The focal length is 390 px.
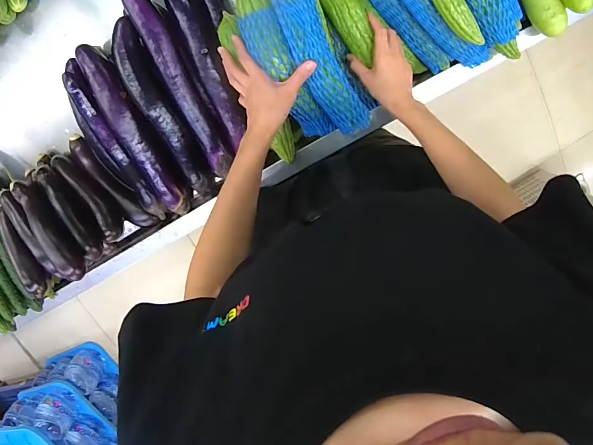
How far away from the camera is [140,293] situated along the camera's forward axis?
65.94 inches

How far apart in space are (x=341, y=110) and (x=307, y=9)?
0.156m

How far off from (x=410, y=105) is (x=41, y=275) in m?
0.713

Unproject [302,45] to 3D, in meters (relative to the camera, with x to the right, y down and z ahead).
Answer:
(0.009, -0.238, 0.484)

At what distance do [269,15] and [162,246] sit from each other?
0.479 meters

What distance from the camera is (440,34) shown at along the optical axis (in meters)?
0.520

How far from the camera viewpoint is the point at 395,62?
512mm

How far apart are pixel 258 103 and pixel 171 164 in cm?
21.5

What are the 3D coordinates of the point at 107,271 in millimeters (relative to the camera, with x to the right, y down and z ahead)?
(-420, 116, 792)

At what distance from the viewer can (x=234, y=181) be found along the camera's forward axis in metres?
0.491

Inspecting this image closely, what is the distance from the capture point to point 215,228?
0.465 metres

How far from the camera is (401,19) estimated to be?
21.66 inches

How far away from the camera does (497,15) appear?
455 millimetres

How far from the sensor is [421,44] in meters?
0.564

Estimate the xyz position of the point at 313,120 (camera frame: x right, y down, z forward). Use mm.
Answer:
(26, -154, 576)

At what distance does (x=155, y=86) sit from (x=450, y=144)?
451 mm

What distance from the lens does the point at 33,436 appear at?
4.627ft
